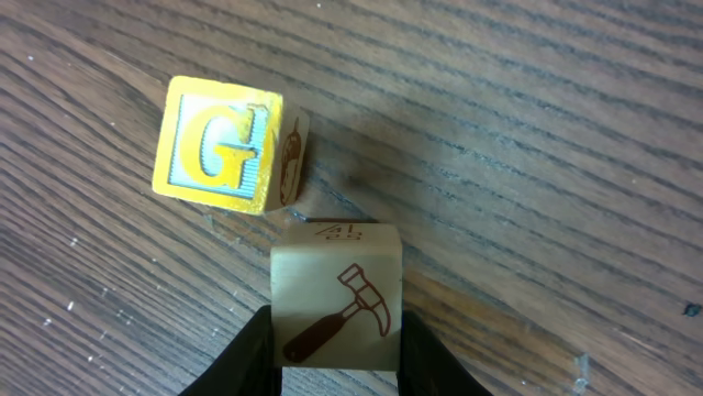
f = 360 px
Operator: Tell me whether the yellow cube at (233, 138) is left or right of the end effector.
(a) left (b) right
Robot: (a) left
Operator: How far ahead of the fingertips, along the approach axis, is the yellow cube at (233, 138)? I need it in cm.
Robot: 1.1 cm
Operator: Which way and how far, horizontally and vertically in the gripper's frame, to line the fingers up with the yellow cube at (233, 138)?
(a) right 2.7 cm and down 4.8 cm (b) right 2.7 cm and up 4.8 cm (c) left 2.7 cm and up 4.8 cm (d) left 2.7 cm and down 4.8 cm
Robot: (c) left 2.7 cm and up 4.8 cm
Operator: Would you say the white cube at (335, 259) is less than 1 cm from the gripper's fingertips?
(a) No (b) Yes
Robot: (a) No
